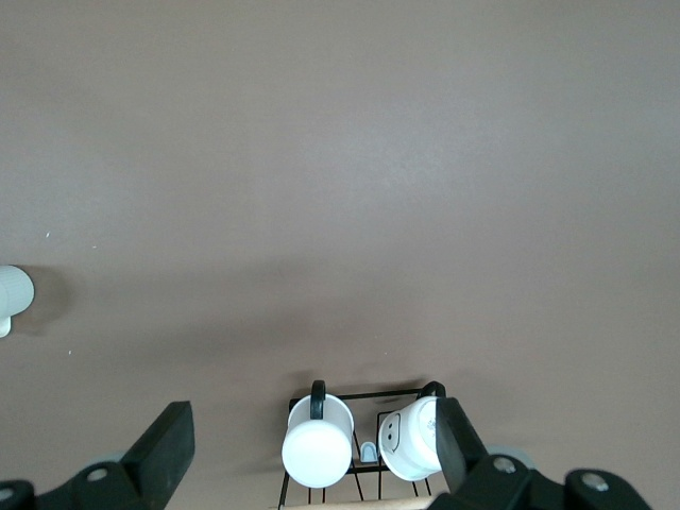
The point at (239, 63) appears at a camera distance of 0.59 m.
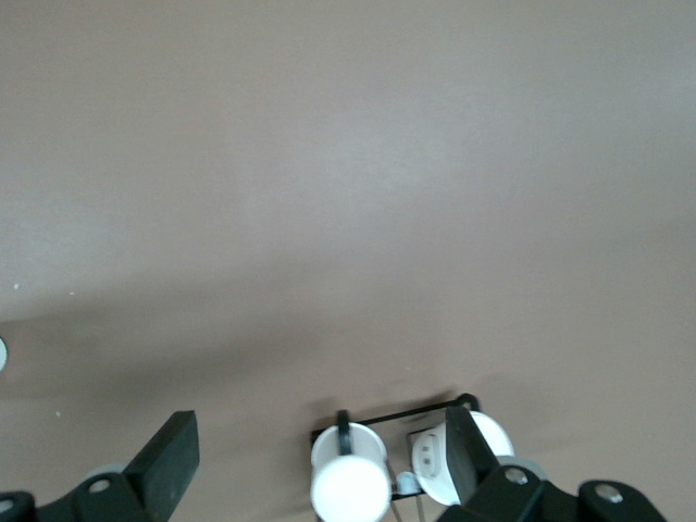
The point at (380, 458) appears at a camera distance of 0.52 m.
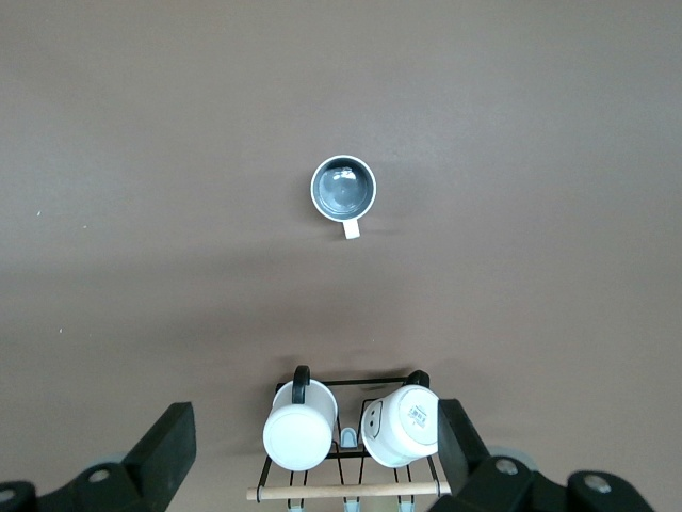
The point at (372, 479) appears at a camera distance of 0.68 m.
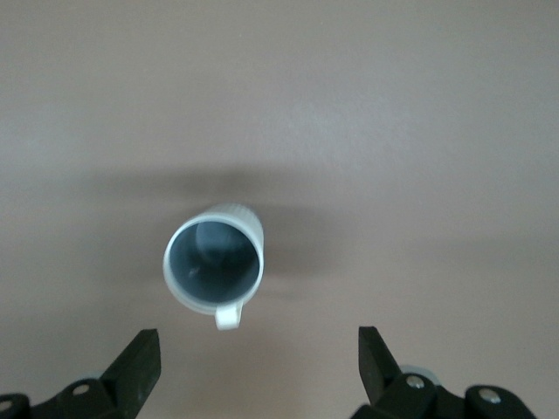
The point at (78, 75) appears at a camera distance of 0.34 m.
